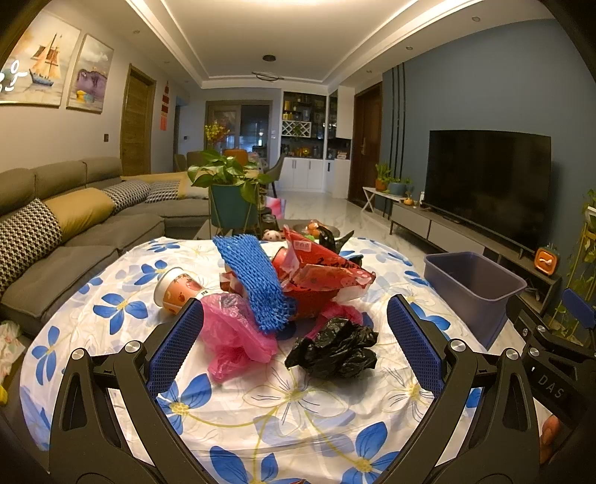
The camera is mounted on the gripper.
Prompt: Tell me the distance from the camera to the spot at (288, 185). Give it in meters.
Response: 4.96 m

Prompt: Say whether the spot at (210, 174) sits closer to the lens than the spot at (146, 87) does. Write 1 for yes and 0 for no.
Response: 1

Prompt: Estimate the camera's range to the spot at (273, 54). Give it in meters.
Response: 2.82 m

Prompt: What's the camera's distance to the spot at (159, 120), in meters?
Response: 2.93 m

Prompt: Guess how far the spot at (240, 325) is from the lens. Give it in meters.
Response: 0.21 m

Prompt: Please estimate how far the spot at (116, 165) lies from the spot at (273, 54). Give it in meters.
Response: 2.94 m

